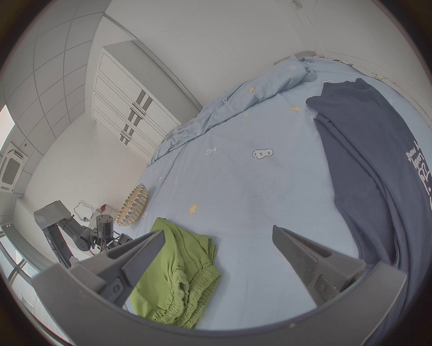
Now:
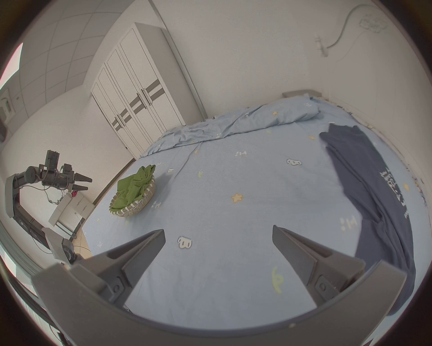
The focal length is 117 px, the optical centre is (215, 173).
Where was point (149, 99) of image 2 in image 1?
[142, 110]
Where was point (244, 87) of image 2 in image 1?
[230, 68]
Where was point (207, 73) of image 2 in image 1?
[190, 67]
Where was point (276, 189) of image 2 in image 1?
[229, 197]
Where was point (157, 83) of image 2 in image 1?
[143, 93]
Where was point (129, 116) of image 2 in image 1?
[132, 129]
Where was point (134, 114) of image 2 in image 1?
[135, 126]
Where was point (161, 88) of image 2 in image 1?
[148, 97]
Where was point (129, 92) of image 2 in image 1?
[124, 108]
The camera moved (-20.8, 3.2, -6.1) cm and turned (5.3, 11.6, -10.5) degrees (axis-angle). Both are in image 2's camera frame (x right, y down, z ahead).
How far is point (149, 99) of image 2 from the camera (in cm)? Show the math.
Match in image 1: (142, 110)
Lens distortion: too large to triangulate
Depth ≈ 120.0 cm
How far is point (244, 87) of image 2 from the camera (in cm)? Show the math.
Match in image 1: (230, 68)
Lens distortion: too large to triangulate
Depth ≈ 128.1 cm
